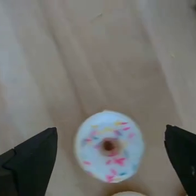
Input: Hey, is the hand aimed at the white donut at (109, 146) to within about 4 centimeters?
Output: yes
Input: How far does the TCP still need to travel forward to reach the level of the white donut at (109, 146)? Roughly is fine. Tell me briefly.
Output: Around 1 centimeter forward.
